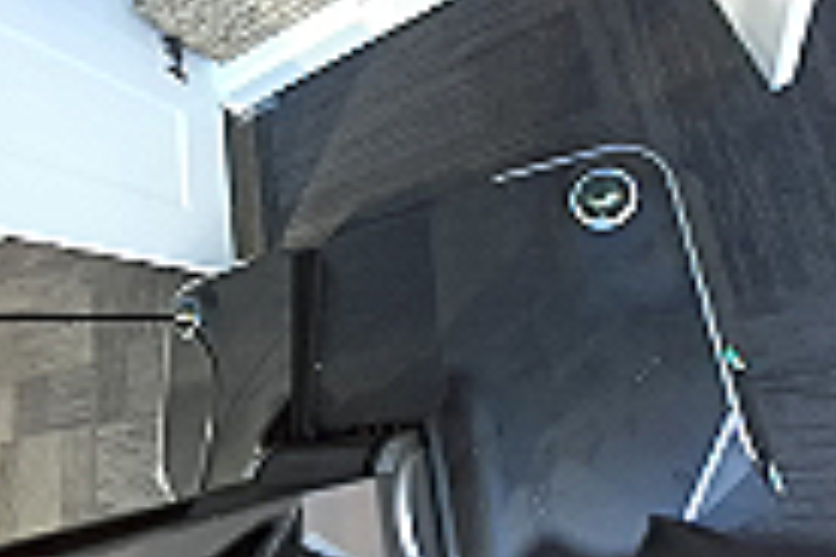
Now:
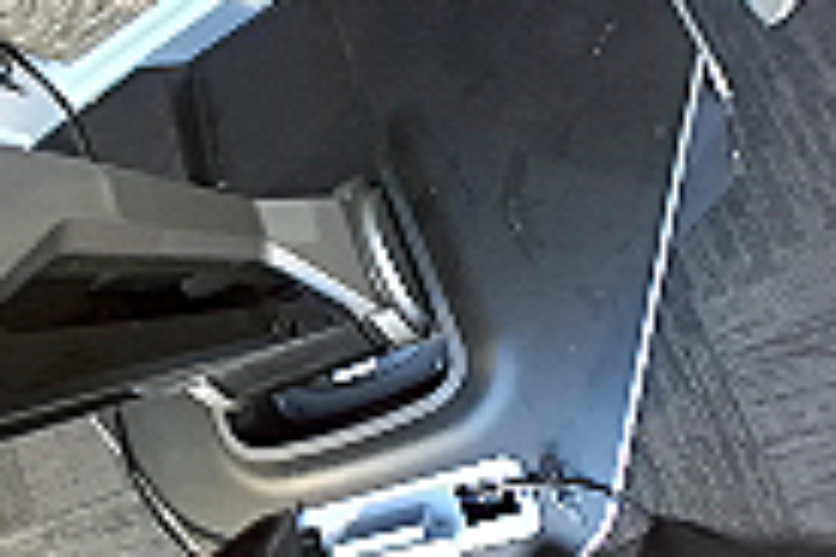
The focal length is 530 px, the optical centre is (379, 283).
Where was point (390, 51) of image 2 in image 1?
[467, 312]
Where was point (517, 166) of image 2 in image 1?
[550, 456]
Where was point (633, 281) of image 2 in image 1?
out of view
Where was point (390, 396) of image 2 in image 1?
out of view
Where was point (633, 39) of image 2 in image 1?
[673, 377]
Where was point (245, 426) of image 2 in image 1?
out of view
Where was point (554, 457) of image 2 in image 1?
out of view
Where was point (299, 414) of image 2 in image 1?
out of view
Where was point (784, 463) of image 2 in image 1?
out of view
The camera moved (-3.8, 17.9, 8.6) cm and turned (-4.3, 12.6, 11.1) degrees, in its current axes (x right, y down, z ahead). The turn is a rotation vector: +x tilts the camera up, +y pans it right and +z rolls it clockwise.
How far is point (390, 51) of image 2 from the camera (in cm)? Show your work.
In image 1: (467, 312)
Lens distortion: small
With the camera's turn undone = (467, 312) rotated by (4.3, -12.6, -11.1) degrees = (350, 266)
Parallax in y = 266 - 51 = 215 px
Pixels from centre = 266 - 283 = -17 px
Depth = (focal length · move down - pixels from centre · move ahead) / parallax = (530 · 17.9 - (-17) · 8.6) / 215 = (9487 - (-146.2)) / 215 = 9633.2 / 215 = 44.8 cm
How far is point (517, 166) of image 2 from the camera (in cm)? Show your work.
In image 1: (550, 456)
Lens distortion: small
With the camera's turn undone = (550, 456) rotated by (4.3, -12.6, -11.1) degrees = (451, 383)
Parallax in y = 383 - 166 = 217 px
Pixels from centre = 383 - 283 = 100 px
Depth = (focal length · move down - pixels from centre · move ahead) / parallax = (530 · 17.9 - 100 · 8.6) / 217 = (9487 - 860) / 217 = 8627 / 217 = 39.8 cm
